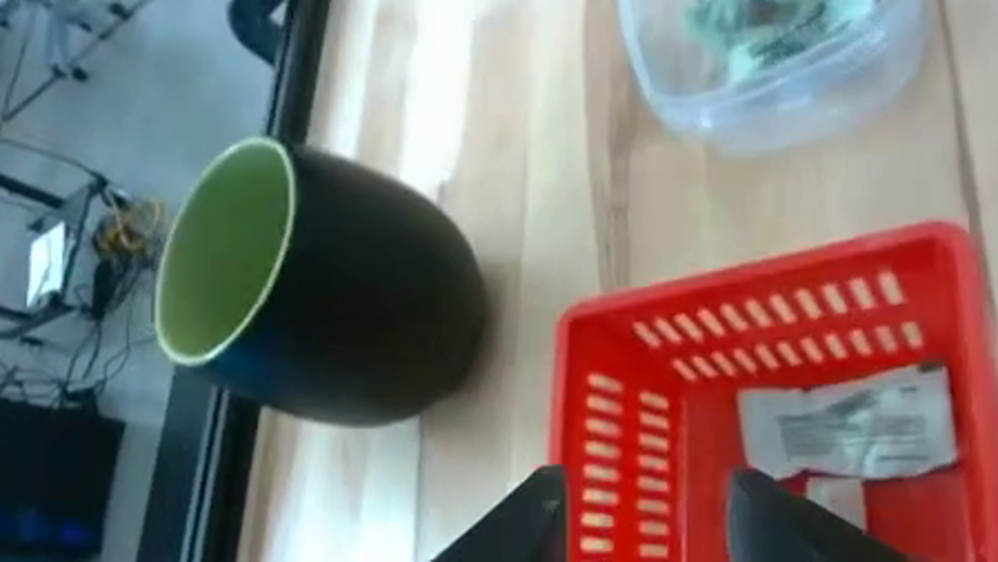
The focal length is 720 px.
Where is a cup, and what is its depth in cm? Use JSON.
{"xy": [318, 309], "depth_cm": 23.7}
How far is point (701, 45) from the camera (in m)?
0.284
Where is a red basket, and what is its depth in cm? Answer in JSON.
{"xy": [827, 314], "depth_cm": 19.4}
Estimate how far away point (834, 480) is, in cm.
20.4
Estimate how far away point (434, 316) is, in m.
0.271
